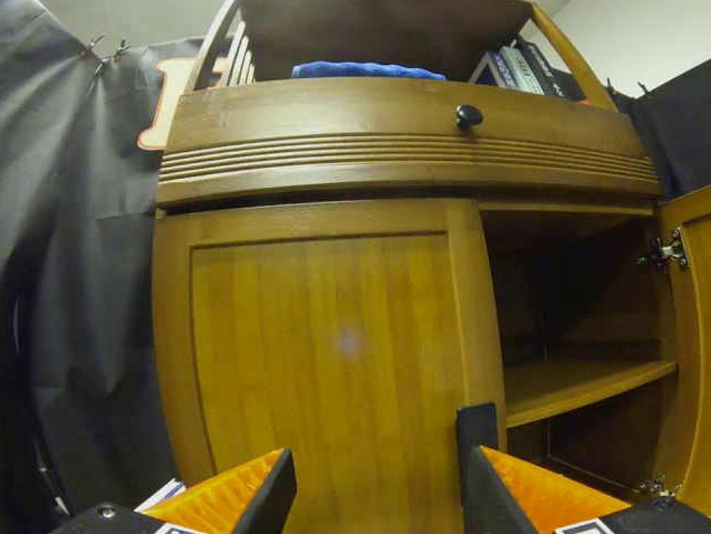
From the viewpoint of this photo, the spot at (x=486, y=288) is 273 millimeters away.
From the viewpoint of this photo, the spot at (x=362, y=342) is 257 millimeters away.
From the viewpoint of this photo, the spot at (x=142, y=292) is 632 millimeters away.
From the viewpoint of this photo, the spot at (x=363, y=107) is 304 millimeters away.
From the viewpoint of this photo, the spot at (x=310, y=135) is 290 millimeters away.
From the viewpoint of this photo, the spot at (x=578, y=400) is 275 millimeters away.
